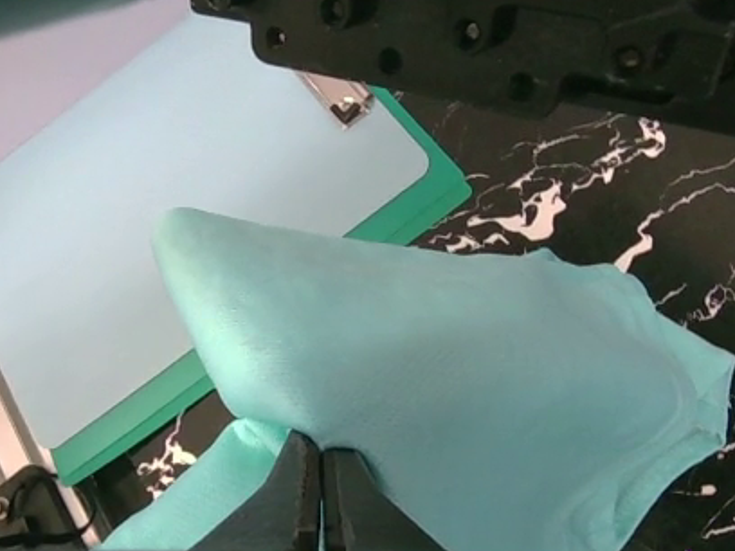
As the crow flies, the surface at x=191, y=117 to the surface at x=157, y=105 is 2.9 centimetres.
The straight-line distance between the surface at x=609, y=121 and the surface at x=51, y=186 is 36.1 centimetres.
The depth at the surface at x=734, y=330 is 36.9 centimetres.
From the viewpoint of this photo, the surface at x=609, y=121 is 41.4 centimetres away.
Relative to the camera, the surface at x=83, y=398 sits at a depth of 43.0 centimetres.
The surface at x=157, y=105 has a depth from the camera of 47.5 centimetres.
Seen from the camera, the surface at x=36, y=65 lies at a depth of 49.0 centimetres.
